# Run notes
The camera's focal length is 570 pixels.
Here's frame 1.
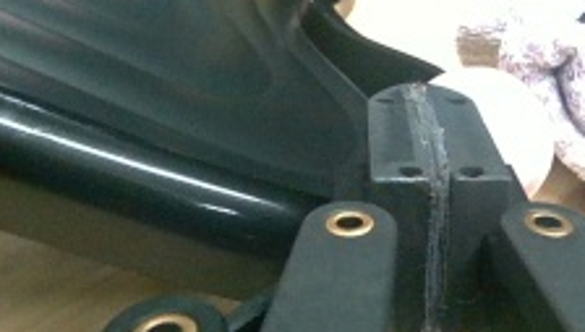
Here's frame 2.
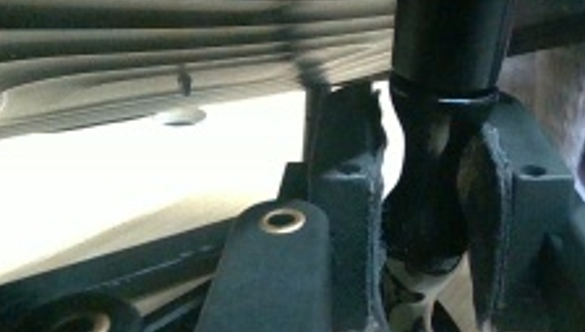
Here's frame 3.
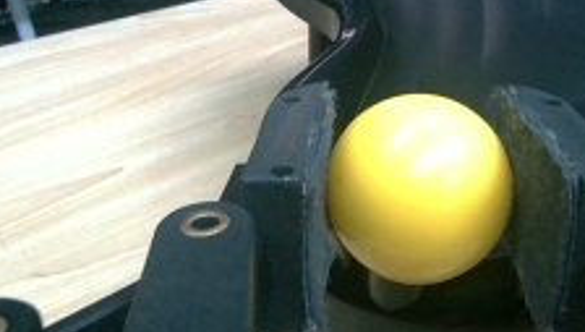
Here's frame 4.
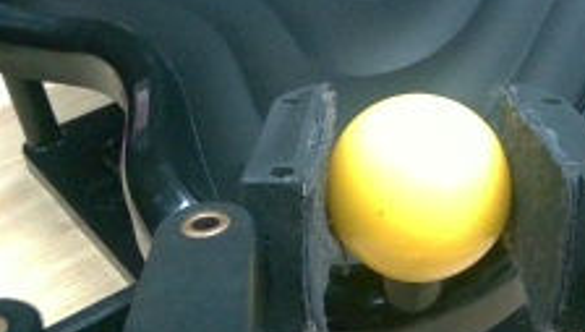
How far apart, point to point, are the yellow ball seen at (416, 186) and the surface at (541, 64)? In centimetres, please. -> 8.8 cm.
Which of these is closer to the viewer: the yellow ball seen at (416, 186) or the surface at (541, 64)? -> The yellow ball seen at (416, 186).
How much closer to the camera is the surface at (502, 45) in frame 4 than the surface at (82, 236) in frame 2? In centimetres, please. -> 21.5 cm.
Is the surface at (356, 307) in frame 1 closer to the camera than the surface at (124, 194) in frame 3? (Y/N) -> Y.
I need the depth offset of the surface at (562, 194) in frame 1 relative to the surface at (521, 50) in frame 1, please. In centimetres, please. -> 6.0 cm.
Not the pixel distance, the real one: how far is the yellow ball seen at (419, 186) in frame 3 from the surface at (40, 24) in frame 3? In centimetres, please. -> 200.7 cm.
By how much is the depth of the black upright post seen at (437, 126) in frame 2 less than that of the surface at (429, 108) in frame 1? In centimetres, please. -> 2.1 cm.
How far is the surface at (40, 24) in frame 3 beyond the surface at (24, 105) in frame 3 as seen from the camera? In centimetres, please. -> 149.2 cm.
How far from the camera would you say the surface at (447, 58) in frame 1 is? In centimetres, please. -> 44.1 cm.
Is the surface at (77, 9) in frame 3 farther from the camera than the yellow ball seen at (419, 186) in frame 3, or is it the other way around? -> The surface at (77, 9) in frame 3.
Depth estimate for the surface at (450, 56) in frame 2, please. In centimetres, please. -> 8.5 cm.
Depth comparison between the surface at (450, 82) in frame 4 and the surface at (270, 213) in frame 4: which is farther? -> The surface at (450, 82) in frame 4.
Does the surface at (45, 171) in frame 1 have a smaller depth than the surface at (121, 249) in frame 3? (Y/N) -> Y.
